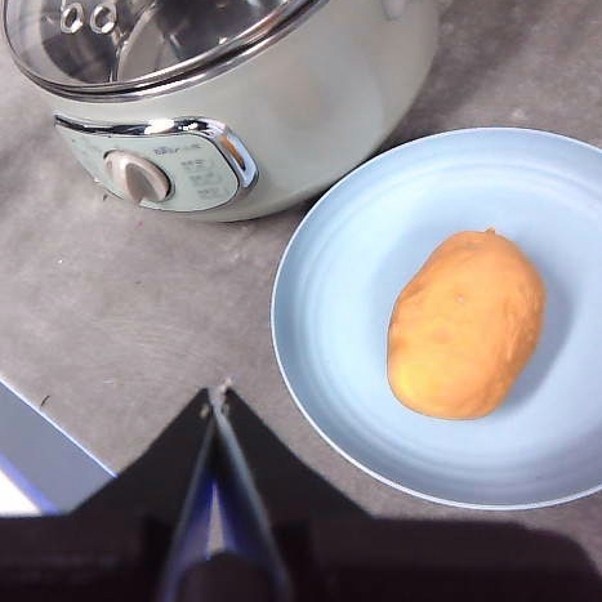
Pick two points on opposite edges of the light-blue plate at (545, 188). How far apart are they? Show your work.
True span ≈ 19.7 cm
Edge pixels: (445, 133), (445, 503)
Apparent span = 503 − 133 = 370 px
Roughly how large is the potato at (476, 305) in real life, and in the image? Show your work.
True span ≈ 8.8 cm
Edge pixels: (412, 409), (514, 245)
Apparent span = √((514 − 412)² + (409 − 245)²) = 193 px
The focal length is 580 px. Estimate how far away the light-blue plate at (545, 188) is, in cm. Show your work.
Distance from the camera = focal length × true span ÷ apparent span = 580 × 19.7 ÷ 370 = 30.9 cm
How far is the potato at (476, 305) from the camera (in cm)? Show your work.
Distance from the camera = focal length × true span ÷ apparent span = 580 × 8.8 ÷ 193 = 26.4 cm
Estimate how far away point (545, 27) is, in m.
0.359
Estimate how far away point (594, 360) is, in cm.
27.2
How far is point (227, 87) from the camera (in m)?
0.271
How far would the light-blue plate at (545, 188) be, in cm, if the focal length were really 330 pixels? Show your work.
Distance from the camera = focal length × true span ÷ apparent span = 330 × 19.7 ÷ 370 = 17.6 cm
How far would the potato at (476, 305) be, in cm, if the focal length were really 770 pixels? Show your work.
Distance from the camera = focal length × true span ÷ apparent span = 770 × 8.8 ÷ 193 = 35.1 cm
